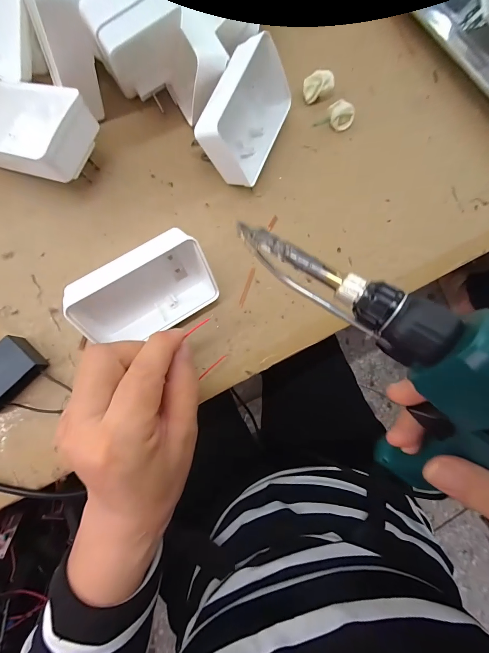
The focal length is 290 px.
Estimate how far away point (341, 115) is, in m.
0.25
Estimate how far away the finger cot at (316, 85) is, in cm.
25.7
